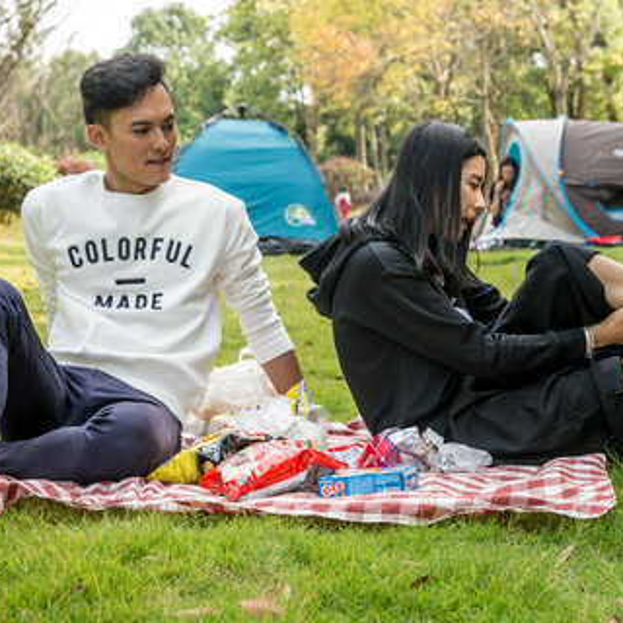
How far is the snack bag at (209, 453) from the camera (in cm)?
285.4
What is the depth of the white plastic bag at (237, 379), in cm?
366.0
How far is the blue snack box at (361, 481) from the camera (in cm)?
261.9
